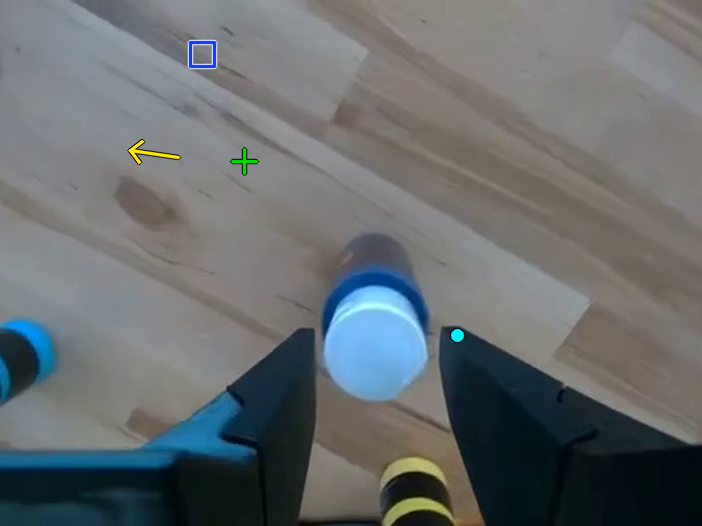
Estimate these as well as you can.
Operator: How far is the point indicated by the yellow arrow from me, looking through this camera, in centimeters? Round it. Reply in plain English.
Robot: About 21cm.
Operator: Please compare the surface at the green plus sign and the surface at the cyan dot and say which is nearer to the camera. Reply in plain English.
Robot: The surface at the cyan dot is closer to the camera.
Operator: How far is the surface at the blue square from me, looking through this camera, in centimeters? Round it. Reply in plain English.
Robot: Depth: 20cm.
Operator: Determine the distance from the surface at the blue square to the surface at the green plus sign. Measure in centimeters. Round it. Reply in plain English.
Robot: Best guess: 5cm.
